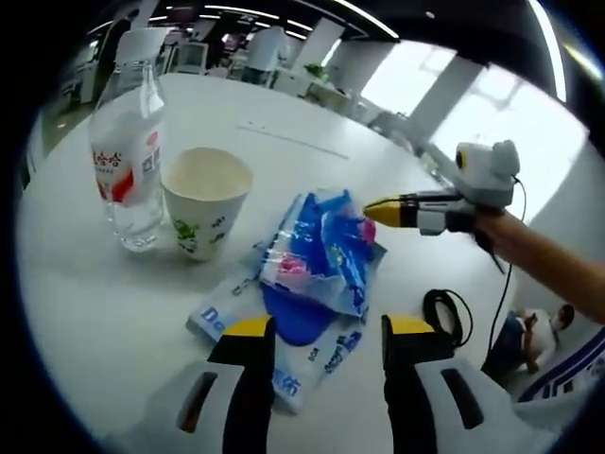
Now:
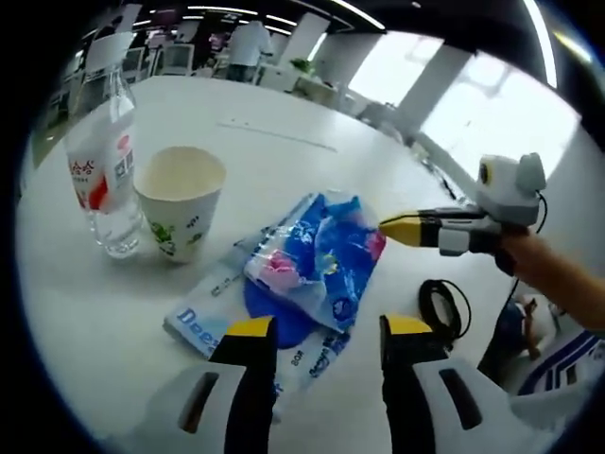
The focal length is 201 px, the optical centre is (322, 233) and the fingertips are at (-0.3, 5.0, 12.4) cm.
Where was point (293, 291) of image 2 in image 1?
[311, 289]
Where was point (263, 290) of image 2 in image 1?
[281, 292]
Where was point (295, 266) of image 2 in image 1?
[305, 265]
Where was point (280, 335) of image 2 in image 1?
[291, 333]
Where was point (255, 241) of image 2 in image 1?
[267, 245]
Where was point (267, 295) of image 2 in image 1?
[284, 296]
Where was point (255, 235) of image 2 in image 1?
[268, 239]
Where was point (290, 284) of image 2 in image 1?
[305, 283]
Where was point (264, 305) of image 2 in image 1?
[278, 306]
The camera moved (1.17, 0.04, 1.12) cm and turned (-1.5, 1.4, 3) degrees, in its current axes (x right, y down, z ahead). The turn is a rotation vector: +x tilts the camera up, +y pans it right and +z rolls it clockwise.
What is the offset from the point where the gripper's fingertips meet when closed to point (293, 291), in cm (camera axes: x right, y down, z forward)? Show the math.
Match in image 1: (311, 289)
Lens distortion: small
Without the rotation = (311, 289) rotated by (1.5, -1.4, -3) degrees = (309, 284)
Disparity in x = 309 - 293 = 16 px
Pixels from centre = 309 - 322 = -13 px
Depth = (focal length · move right - pixels from centre · move ahead) / disparity = (201 · 1.17 - (-13) · 1.12) / 16 = (235.17 - (-14.56)) / 16 = 249.73 / 16 = 15.6 cm
Right of the camera ≈ -2.3 cm
Down from the camera ≈ 4.7 cm
From the fingertips = (right, down, depth) - fingertips = (-2.3, 4.7, 15.6) - (-0.3, 5.0, 12.4) = (-2.0, -0.3, 3.2) cm
Between the fingers? no
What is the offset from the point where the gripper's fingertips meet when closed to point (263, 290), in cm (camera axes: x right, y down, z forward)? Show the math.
Match in image 1: (281, 292)
Lens distortion: too large to triangulate
Estimated depth ≈ 15.4 cm
Right of the camera ≈ -4.7 cm
Down from the camera ≈ 4.7 cm
From the fingertips = (right, down, depth) - fingertips = (-4.7, 4.7, 15.4) - (-0.3, 5.0, 12.4) = (-4.4, -0.3, 3.0) cm
Between the fingers? no
